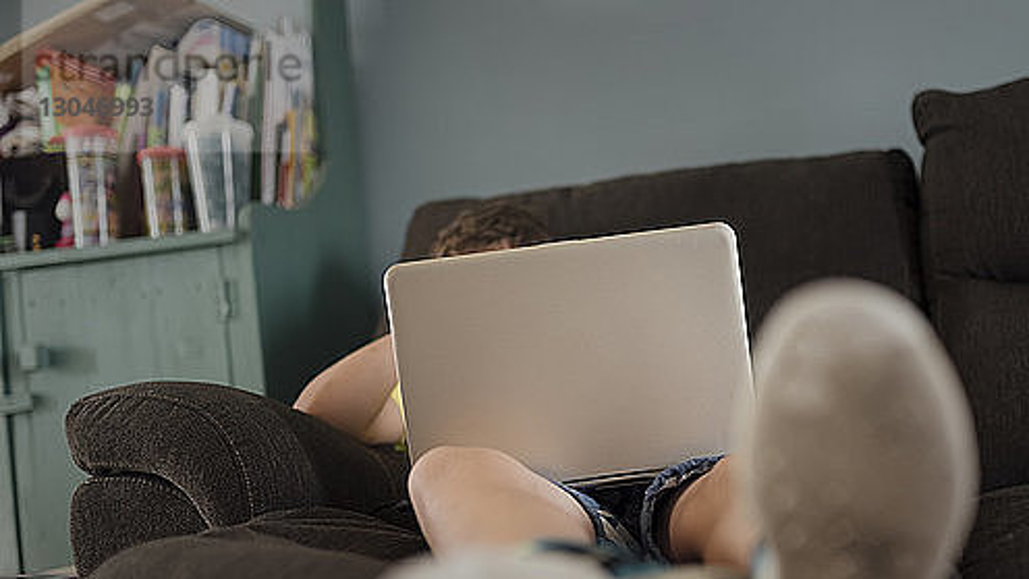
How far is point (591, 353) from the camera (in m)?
1.203
